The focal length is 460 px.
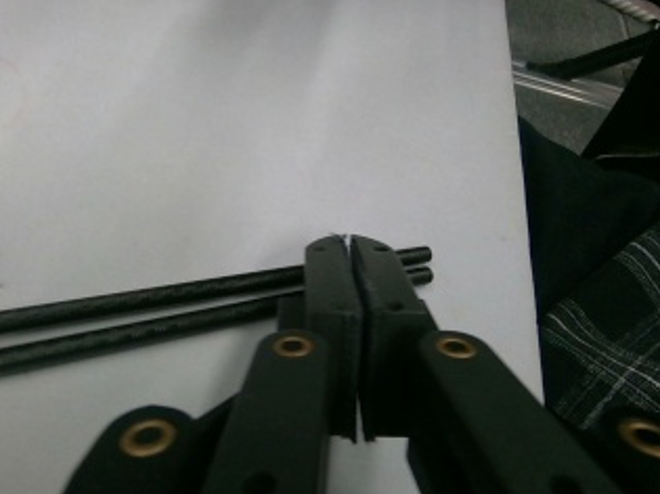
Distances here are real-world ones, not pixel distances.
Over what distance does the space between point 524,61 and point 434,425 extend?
52.99 inches

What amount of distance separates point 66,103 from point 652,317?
0.241m

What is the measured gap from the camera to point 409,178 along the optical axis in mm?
141

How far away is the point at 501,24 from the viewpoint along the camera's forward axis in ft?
0.620

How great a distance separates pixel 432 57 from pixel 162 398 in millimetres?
147

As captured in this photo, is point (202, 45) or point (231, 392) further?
point (202, 45)

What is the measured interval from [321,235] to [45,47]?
0.353 ft

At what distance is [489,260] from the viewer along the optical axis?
0.133m

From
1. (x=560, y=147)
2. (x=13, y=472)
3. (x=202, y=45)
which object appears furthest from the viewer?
(x=560, y=147)

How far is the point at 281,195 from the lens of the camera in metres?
0.129

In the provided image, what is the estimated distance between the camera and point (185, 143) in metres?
0.131

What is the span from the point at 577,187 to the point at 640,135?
15.7cm

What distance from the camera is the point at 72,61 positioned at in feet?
0.453

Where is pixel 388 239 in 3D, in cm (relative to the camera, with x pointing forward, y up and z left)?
(13.0, 0.2, -1.6)

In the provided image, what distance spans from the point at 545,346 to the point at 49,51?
220 mm

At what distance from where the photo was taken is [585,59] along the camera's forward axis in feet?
3.792

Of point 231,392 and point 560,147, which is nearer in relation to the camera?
point 231,392

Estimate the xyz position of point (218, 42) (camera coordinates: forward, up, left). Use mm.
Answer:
(154, 70, 38)

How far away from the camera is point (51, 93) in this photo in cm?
13.1

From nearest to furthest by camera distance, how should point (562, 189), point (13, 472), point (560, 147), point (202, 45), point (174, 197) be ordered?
point (13, 472) → point (174, 197) → point (202, 45) → point (562, 189) → point (560, 147)

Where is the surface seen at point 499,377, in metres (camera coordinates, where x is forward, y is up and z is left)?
(0.062, -0.018, -0.023)

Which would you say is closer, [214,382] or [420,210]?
[214,382]

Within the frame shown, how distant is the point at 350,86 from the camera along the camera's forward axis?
0.155 m
